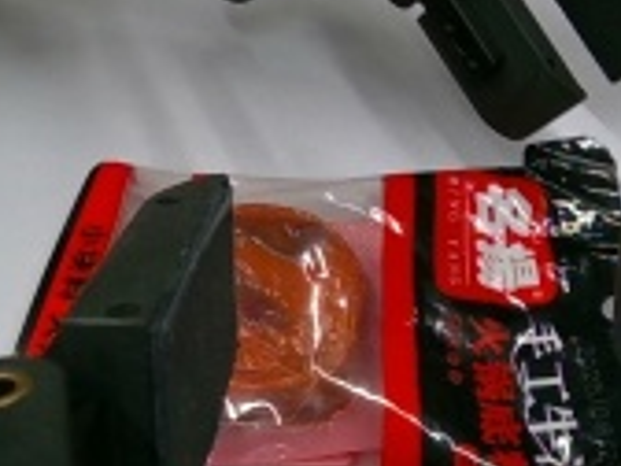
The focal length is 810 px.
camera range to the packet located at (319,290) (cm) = 20
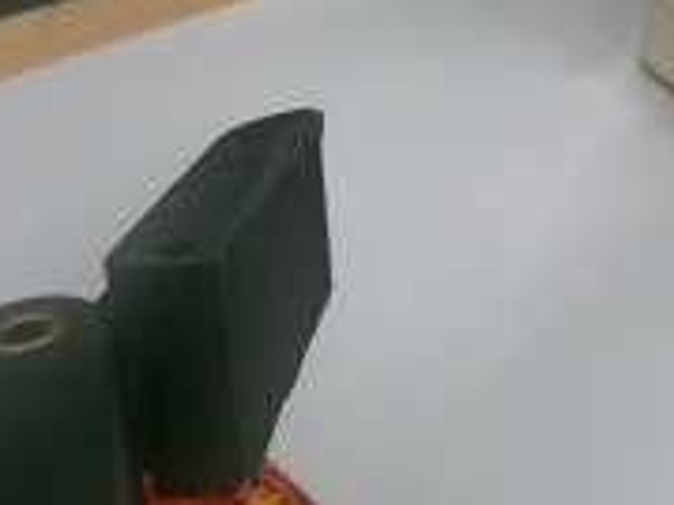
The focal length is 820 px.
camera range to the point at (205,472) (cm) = 8
